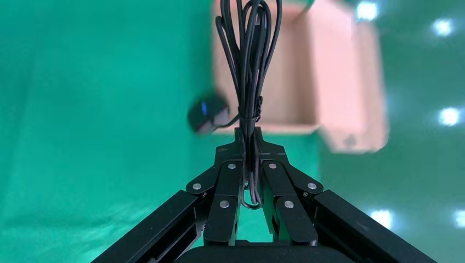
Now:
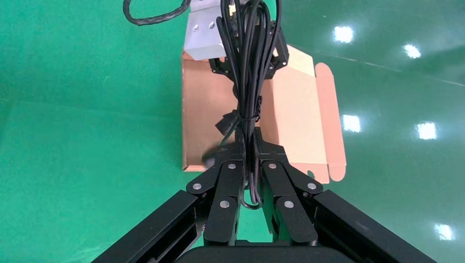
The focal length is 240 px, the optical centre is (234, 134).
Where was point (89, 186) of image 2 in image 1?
[122, 137]
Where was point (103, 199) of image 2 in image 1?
[137, 151]
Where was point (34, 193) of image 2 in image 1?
[66, 142]
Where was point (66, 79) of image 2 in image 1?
[92, 20]
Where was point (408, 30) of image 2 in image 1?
out of view
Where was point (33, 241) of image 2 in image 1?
[68, 191]
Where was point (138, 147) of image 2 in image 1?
[172, 98]
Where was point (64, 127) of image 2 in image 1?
[94, 73]
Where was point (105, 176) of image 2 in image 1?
[138, 127]
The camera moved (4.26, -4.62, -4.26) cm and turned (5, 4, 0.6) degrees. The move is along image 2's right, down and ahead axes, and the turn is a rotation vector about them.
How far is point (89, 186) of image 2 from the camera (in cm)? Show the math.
In image 1: (122, 137)
Lens distortion: small
Corrected for the turn = (122, 137) rotated by (-5, -4, -0.6) degrees = (100, 160)
Shift in y = 160 − 186 = -26 px
Pixels from centre = 160 − 134 = 26 px
Depth = (focal length × move down − pixels from centre × move ahead) / shift = (240 × (-4.62) − 26 × (-4.26)) / (-26) = (-1108.8 − (-110.76)) / (-26) = -998.04 / (-26) = 38.4 cm
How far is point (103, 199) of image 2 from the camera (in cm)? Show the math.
In image 1: (137, 151)
Lens distortion: small
Corrected for the turn = (137, 151) rotated by (-5, -4, -0.6) degrees = (116, 174)
Shift in y = 174 − 199 = -25 px
Pixels from centre = 174 − 134 = 40 px
Depth = (focal length × move down − pixels from centre × move ahead) / shift = (240 × (-4.62) − 40 × (-4.26)) / (-25) = (-1108.8 − (-170.4)) / (-25) = -938.4 / (-25) = 37.5 cm
